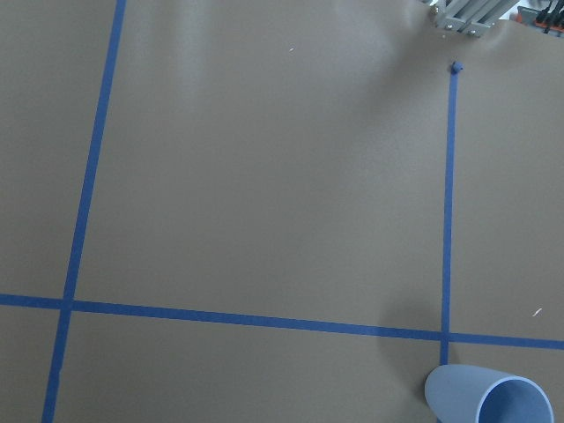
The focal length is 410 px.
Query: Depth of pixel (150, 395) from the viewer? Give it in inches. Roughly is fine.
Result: 16 inches
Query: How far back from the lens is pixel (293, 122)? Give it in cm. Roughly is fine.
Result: 46 centimeters
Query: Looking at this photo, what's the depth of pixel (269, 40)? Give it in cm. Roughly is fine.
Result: 47 centimeters
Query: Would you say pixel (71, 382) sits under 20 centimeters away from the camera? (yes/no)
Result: no
